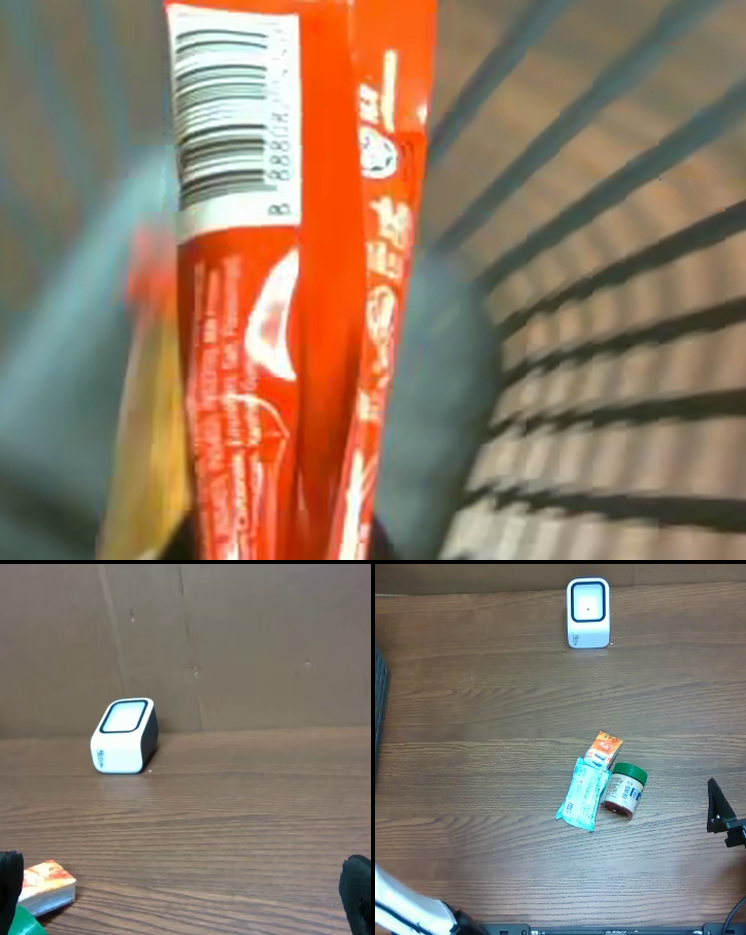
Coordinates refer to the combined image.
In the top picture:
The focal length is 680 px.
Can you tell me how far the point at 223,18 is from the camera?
0.071 m

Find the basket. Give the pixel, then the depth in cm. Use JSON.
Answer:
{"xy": [695, 329], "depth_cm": 26.0}

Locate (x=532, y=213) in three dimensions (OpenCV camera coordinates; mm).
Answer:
(66, -29, 305)

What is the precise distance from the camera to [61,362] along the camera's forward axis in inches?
12.87

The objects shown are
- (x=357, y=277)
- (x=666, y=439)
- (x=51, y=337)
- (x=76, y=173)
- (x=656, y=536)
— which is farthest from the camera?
(x=51, y=337)

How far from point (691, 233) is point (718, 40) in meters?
0.074

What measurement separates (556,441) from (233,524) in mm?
259

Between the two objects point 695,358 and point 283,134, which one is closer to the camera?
point 283,134

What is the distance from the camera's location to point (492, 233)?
331 millimetres

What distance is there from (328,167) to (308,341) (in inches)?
0.70

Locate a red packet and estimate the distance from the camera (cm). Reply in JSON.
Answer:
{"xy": [293, 287], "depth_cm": 6.7}

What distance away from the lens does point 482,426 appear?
0.363 meters

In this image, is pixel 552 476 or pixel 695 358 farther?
pixel 552 476

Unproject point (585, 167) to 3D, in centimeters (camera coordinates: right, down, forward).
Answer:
(7.8, -4.3, 27.0)

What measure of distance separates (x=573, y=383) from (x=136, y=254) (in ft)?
0.746

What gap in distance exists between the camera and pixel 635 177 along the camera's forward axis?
26.1cm

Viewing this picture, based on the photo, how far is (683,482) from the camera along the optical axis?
0.227m

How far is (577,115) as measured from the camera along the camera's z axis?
25.2 cm

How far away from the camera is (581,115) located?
251 millimetres
